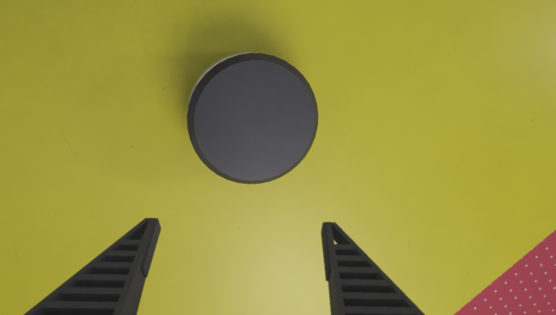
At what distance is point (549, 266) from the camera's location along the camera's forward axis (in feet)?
4.850

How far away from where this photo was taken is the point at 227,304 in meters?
0.307

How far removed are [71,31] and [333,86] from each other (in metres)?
0.176

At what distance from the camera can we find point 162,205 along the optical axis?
10.64 inches

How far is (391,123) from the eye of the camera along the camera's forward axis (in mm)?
293

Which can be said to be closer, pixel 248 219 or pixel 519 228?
pixel 248 219

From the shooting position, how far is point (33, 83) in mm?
229

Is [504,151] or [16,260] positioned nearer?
[16,260]

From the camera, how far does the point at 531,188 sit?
0.347 metres

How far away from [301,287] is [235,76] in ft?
0.638

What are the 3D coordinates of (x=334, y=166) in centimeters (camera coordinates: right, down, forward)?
(4.5, 0.7, 29.3)

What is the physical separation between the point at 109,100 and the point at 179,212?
93mm

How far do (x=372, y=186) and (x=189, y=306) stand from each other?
0.179 metres

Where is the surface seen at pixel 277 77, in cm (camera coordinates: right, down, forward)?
(0.0, -4.9, 22.7)

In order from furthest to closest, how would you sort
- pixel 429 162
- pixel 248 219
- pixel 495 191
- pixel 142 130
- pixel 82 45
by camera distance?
1. pixel 495 191
2. pixel 429 162
3. pixel 248 219
4. pixel 142 130
5. pixel 82 45

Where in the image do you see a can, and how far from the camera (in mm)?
(252, 117), 231 mm

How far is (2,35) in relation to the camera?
218 millimetres

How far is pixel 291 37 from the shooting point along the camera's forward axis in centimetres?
25.7
